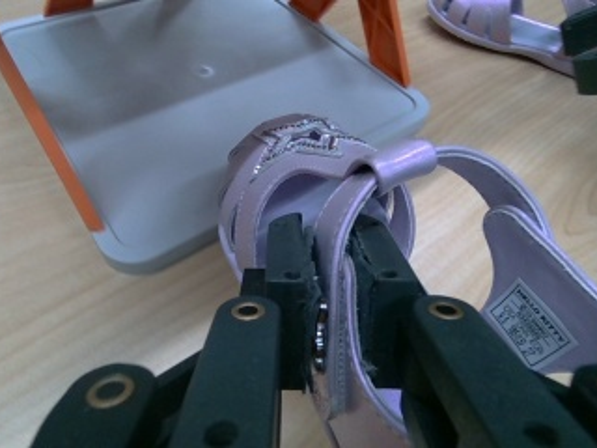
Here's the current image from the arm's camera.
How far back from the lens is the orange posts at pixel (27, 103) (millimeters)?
177
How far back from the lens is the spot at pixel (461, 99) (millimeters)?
323
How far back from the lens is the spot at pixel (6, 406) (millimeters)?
164
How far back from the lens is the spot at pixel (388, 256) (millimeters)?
87
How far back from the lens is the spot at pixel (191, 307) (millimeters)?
198
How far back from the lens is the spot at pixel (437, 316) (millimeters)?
71
